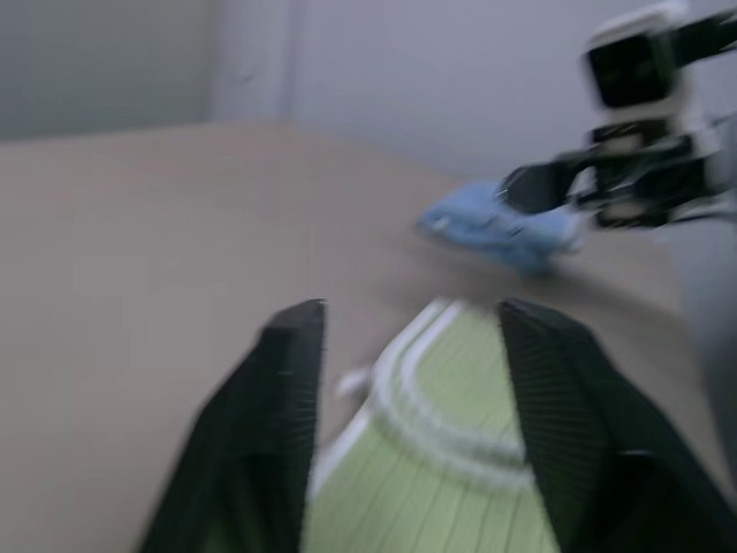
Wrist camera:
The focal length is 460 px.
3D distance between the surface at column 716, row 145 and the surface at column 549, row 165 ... 128 millimeters
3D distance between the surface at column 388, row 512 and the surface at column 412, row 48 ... 886 millimeters
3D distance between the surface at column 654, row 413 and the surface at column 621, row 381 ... 6 millimeters
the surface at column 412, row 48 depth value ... 891 millimeters
